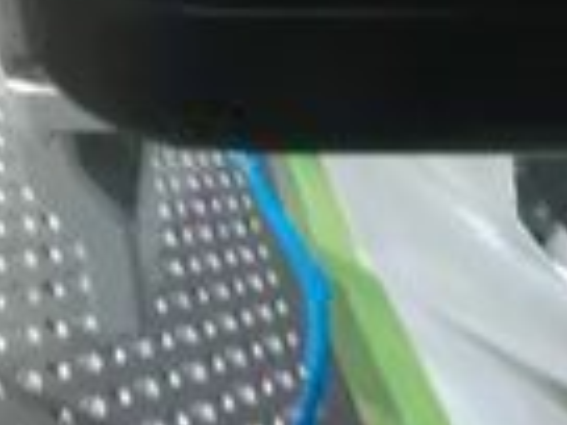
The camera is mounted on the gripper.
In this image, the depth of pixel [273, 406] is roughly 16.1 inches.
The direct distance between pixel [27, 343] and pixel [377, 239] works out to 11.7 inches.
In this photo, of pixel [27, 343] and pixel [343, 339], the one closer to the camera is pixel [27, 343].
